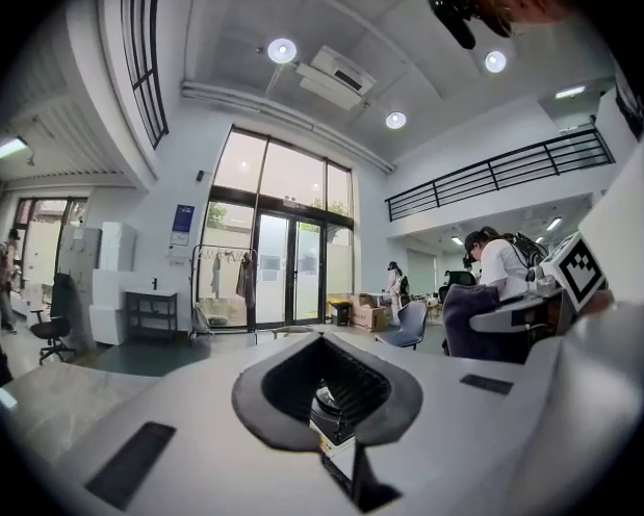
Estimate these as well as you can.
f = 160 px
<question>Estimate how far from the lens the point at <318, 249> is. [metres]</question>
<answer>3.50</answer>
<question>Please give distance of the point at <384, 277> from the point at <209, 223>. [metres]</question>
<answer>4.21</answer>
<question>Could you check if the point at <316, 232> is closer to the camera than 2 m?</question>
<answer>No.</answer>
<question>The point at <209, 223> or the point at <342, 198>, farther from camera?</question>
<answer>point at <342, 198></answer>
<question>Find the depth of the point at <418, 171>. [metres]</question>
<answer>3.65</answer>
<question>Next, the distance between the point at <313, 308> and the point at <418, 171>. [metres]</question>
<answer>4.54</answer>
<question>Say the depth of the point at <384, 277>. [metres]</question>
<answer>4.11</answer>
